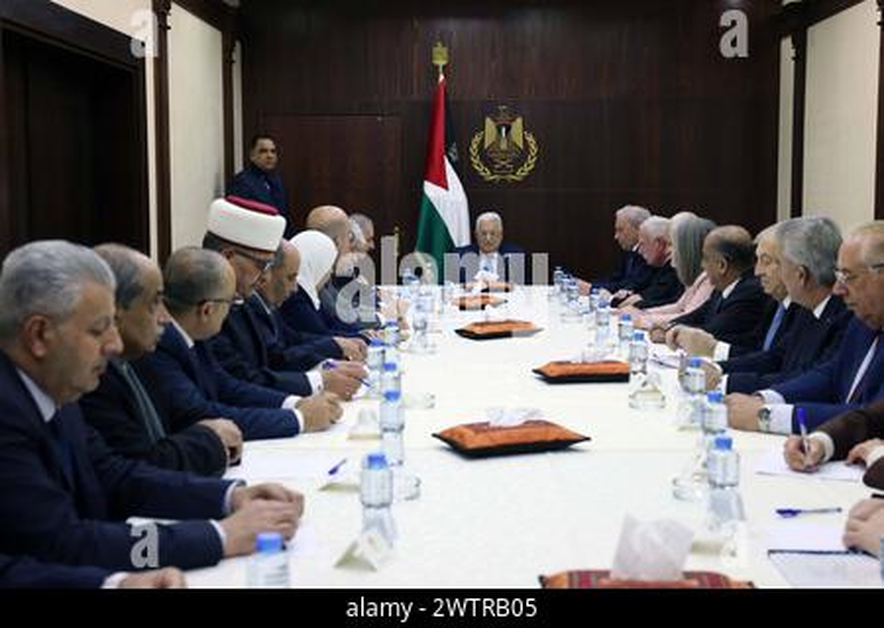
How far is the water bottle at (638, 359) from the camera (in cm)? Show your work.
Endpoints: (639, 329), (636, 388)
Real span ≈ 22.3 cm
Span in the image = √((639 - 636)² + (388 - 329)²) = 59 px
Focal length ≈ 1110 px
Depth = focal length × real span / span in the image = 1110 × 22.3 / 59 = 419.5 cm
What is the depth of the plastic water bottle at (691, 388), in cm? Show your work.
Endpoints: (693, 356), (690, 428)
Real span ≈ 21.6 cm
Span in the image = √((693 - 690)² + (428 - 356)²) = 72 px
Depth = focal length × real span / span in the image = 1110 × 21.6 / 72 = 333.0 cm
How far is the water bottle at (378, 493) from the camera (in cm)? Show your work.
Endpoints: (381, 451), (386, 543)
Real span ≈ 17.4 cm
Span in the image = √((386 - 381)² + (543 - 451)²) = 92 px
Depth = focal length × real span / span in the image = 1110 × 17.4 / 92 = 209.9 cm
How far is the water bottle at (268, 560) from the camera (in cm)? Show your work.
Endpoints: (268, 532), (268, 588)
Real span ≈ 8.8 cm
Span in the image = 588 - 532 = 56 px
Depth = focal length × real span / span in the image = 1110 × 8.8 / 56 = 174.4 cm
